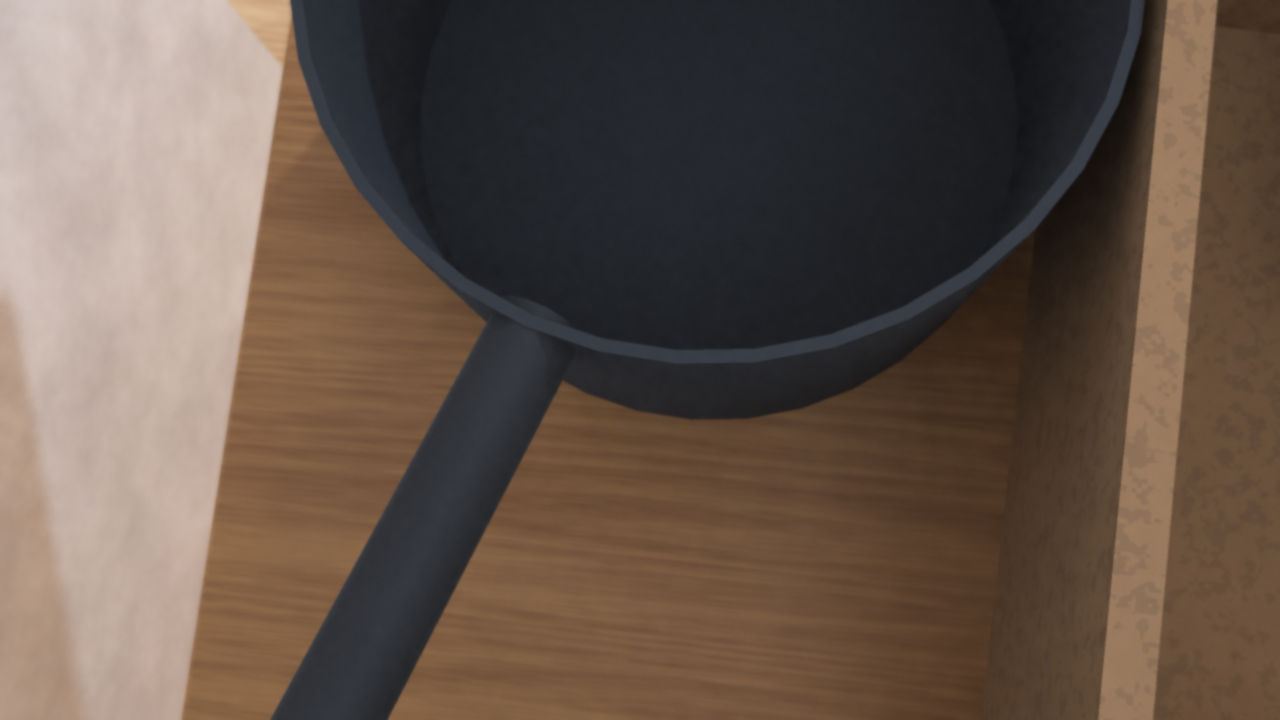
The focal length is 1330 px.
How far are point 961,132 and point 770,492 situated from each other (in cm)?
12.7

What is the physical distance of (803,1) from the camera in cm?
42.3

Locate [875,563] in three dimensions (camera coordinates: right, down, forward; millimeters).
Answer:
(70, 60, 394)

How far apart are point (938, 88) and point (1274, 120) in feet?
0.336

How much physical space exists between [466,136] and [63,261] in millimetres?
338

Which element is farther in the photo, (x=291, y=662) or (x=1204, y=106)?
(x=291, y=662)

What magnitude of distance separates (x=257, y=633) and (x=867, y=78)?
10.02 inches

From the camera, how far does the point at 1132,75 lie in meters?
0.316

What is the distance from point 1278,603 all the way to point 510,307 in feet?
0.799

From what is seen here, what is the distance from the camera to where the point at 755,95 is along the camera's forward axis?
0.418m

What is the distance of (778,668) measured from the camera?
39.0 cm

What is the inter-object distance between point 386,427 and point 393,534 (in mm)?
134

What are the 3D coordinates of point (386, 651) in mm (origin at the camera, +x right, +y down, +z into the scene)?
(-52, 60, 273)

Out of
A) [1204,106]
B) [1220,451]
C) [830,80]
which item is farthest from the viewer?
[830,80]

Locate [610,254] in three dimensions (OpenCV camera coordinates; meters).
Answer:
(-0.009, -0.033, 0.412)

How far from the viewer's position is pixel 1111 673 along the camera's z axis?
0.269 meters

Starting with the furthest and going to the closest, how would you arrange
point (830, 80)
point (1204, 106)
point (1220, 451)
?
point (830, 80), point (1220, 451), point (1204, 106)

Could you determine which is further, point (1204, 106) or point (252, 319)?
point (252, 319)

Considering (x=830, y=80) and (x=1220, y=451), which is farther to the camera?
(x=830, y=80)

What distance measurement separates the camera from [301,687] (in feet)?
0.886

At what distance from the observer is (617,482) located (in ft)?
1.323

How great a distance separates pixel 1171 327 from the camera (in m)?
0.281

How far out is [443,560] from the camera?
0.920ft
